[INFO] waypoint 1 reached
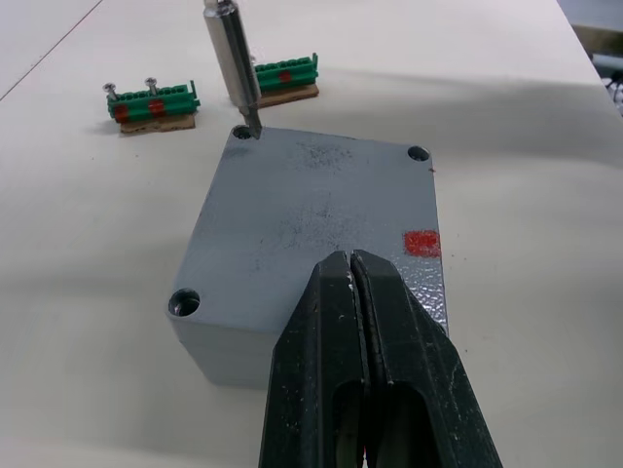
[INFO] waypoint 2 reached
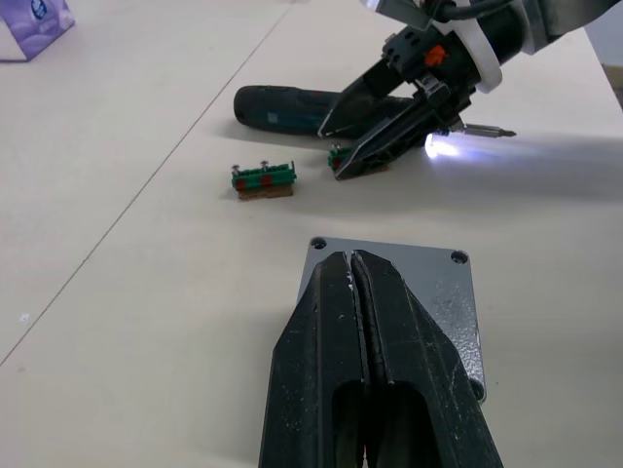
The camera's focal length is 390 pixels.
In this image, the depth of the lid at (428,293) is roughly 16 cm.
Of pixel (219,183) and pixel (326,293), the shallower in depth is pixel (326,293).
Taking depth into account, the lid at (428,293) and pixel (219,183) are 21 cm apart.
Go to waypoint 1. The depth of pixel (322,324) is 7 cm.
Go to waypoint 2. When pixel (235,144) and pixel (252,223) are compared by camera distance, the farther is pixel (235,144).
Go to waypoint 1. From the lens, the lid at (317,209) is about 12 cm away.
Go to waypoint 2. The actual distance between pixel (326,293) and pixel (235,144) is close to 30 cm.
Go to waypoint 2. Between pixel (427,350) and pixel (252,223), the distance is 23 cm.
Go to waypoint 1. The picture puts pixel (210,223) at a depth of 11 cm.
